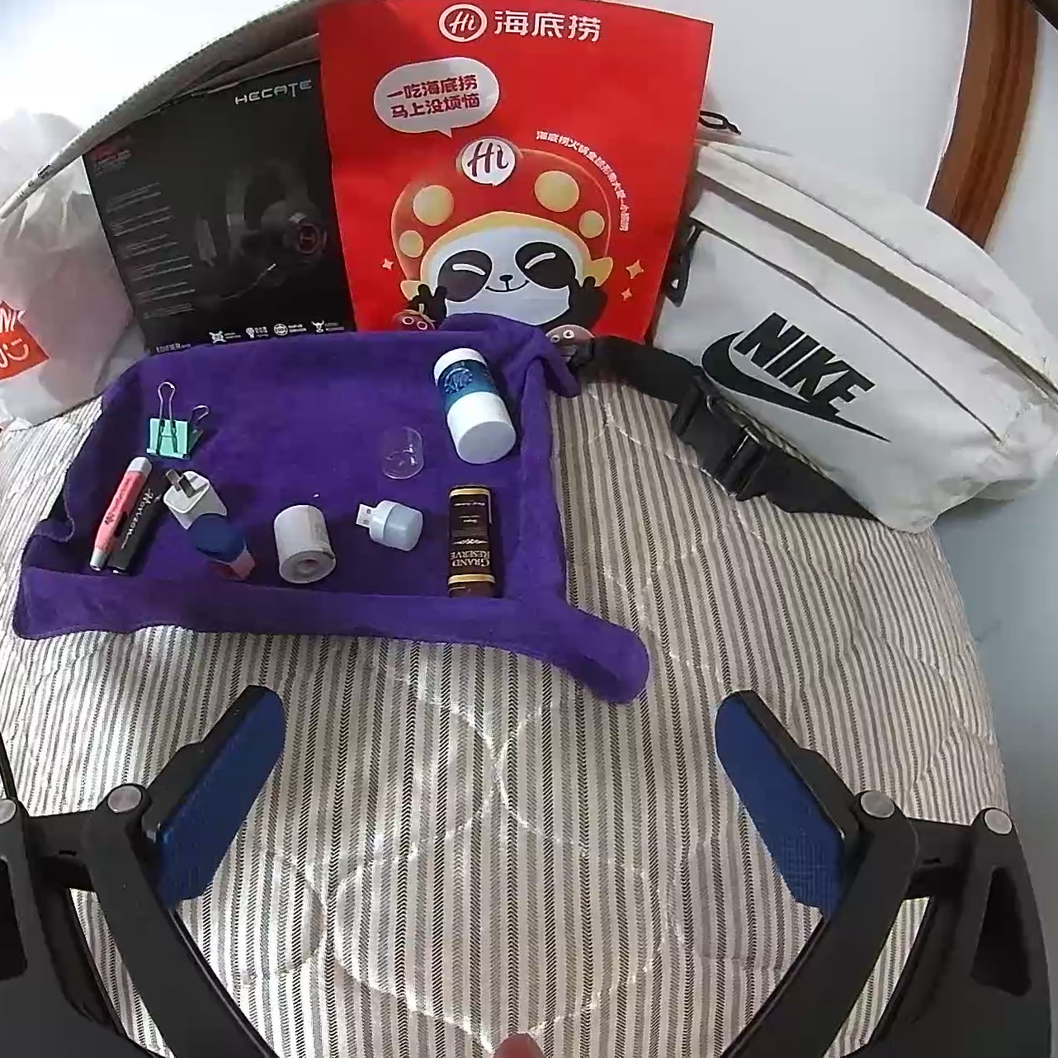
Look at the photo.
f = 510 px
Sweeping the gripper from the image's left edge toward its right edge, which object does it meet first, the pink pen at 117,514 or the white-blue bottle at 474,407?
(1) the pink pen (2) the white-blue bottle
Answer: (1) the pink pen
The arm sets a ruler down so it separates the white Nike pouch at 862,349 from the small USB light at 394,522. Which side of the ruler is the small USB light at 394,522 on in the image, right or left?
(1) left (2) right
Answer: (1) left
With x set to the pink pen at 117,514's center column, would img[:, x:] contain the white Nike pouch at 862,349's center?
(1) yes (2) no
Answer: (1) yes
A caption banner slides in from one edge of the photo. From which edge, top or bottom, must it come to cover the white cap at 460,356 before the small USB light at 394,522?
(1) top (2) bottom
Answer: (1) top
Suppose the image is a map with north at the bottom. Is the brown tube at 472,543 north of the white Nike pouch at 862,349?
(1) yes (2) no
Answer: (1) yes
